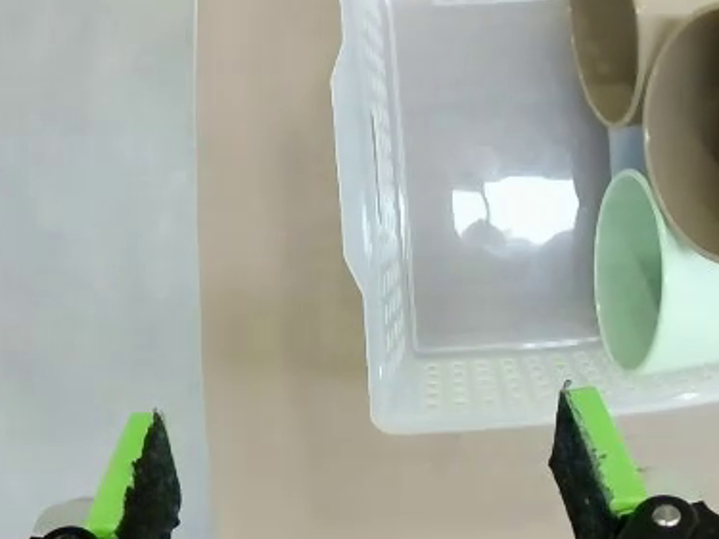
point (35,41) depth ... 1.202 metres.
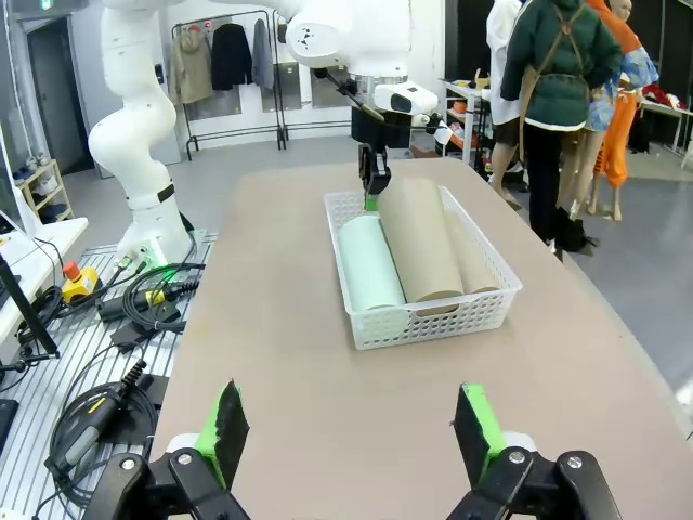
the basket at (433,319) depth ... 0.443 metres.
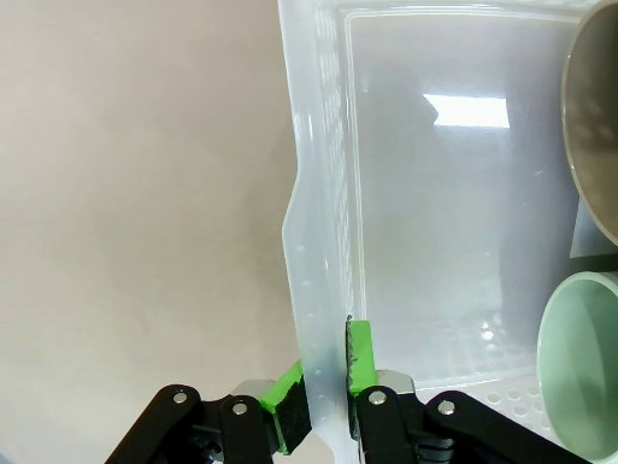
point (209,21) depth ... 0.163 metres.
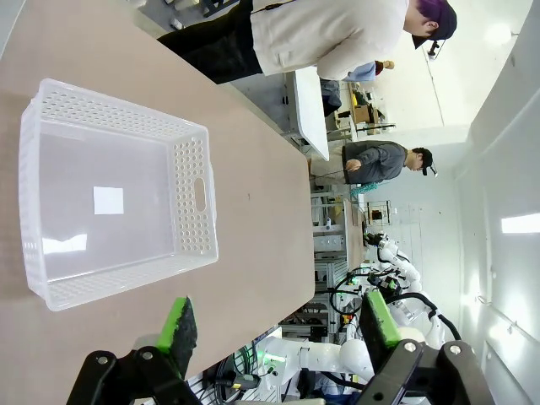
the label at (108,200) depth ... 0.364 metres.
